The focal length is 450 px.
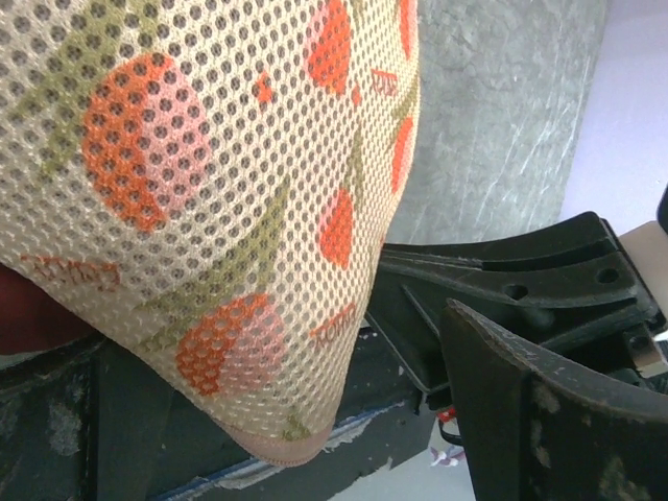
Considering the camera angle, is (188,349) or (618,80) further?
(618,80)

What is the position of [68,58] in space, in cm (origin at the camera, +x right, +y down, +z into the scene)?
(-3.9, -2.8, 6.5)

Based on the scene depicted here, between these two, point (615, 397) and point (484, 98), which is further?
point (484, 98)

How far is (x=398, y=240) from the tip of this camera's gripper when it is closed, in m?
0.16

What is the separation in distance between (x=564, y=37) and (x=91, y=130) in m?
0.53

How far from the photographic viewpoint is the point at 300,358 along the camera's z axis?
0.11 m

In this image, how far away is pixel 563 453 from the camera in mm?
71

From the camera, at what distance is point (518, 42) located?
383mm

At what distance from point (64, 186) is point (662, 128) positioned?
2.326ft

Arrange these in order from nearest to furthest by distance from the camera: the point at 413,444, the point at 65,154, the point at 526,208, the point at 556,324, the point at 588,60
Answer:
the point at 65,154, the point at 556,324, the point at 413,444, the point at 526,208, the point at 588,60

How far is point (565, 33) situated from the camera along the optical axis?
0.47 metres

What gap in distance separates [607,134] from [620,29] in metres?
0.14

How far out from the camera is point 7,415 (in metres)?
0.07

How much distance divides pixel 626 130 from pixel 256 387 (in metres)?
0.68

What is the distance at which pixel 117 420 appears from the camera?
0.326ft

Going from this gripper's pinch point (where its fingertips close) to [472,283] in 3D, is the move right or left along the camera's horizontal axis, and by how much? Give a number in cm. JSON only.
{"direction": "right", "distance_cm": 6.3}

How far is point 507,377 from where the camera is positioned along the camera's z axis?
3.61 inches

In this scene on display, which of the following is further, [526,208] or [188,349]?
[526,208]

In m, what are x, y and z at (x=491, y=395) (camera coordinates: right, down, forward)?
(0.036, 0.033, 0.102)

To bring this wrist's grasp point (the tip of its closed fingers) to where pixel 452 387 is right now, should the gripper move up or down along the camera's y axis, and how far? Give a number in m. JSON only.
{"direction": "down", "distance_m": 0.022}

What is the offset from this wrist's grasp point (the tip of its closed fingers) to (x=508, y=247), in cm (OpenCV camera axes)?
(8.4, -2.0, 5.0)

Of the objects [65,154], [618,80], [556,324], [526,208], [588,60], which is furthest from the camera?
[618,80]

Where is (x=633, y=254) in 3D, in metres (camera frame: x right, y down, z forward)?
(0.133, 0.002, 0.199)

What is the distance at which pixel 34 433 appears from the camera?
72 millimetres

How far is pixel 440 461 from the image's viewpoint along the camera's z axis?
0.44 metres

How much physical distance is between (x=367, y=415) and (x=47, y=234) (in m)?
0.27
